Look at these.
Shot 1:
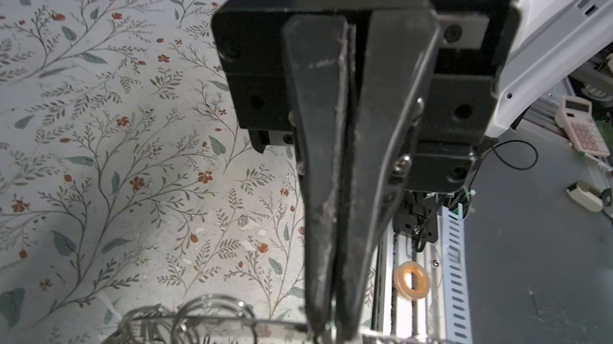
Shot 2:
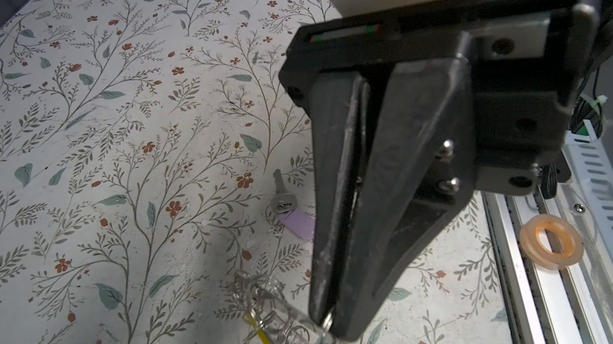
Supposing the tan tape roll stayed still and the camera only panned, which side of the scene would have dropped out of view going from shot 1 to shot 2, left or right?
right
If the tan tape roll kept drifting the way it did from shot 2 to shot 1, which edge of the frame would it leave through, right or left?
left
